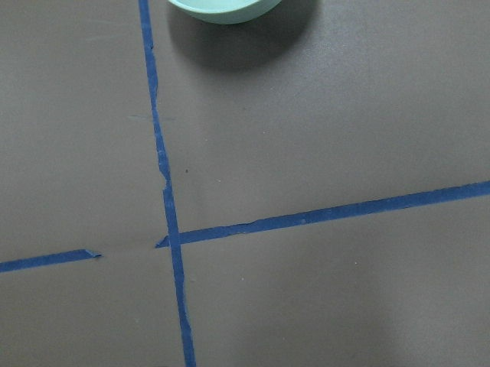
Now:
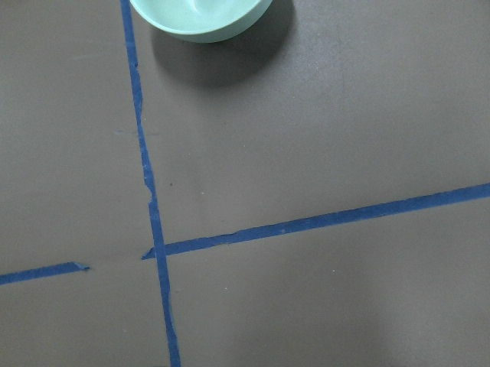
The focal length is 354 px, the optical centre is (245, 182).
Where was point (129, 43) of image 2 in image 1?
[144, 25]
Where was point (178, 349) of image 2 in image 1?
[192, 340]
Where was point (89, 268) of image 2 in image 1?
[101, 256]
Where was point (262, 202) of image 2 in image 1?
[282, 191]
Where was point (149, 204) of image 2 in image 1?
[164, 191]
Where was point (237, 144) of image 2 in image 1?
[256, 130]
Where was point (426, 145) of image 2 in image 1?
[455, 134]
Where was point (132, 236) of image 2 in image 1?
[145, 224]
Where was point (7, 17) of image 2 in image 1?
out of view
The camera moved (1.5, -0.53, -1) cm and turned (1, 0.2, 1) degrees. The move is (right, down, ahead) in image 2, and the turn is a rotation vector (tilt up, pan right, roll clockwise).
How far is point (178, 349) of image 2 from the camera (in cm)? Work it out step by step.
Match in image 1: (192, 340)
Lens distortion: small
Without the rotation = (192, 340) rotated by (-1, -0.2, -1) degrees = (193, 348)
Parallax in x = 193 - 178 = 15 px
Pixels from centre = 193 - 245 = -52 px
Depth = (focal length * move right - pixels from centre * move ahead) / parallax = (354 * 1.5 - (-52) * (-1)) / 15 = (531 - 52) / 15 = 479 / 15 = 31.9 cm
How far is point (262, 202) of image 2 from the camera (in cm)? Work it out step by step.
Match in image 1: (282, 191)
Lens distortion: small
Without the rotation = (282, 191) rotated by (-1, -0.2, -1) degrees = (281, 197)
Parallax in x = 281 - 262 = 19 px
Pixels from centre = 281 - 245 = 36 px
Depth = (focal length * move right - pixels from centre * move ahead) / parallax = (354 * 1.5 - 36 * (-1)) / 19 = (531 - (-36)) / 19 = 567 / 19 = 29.8 cm
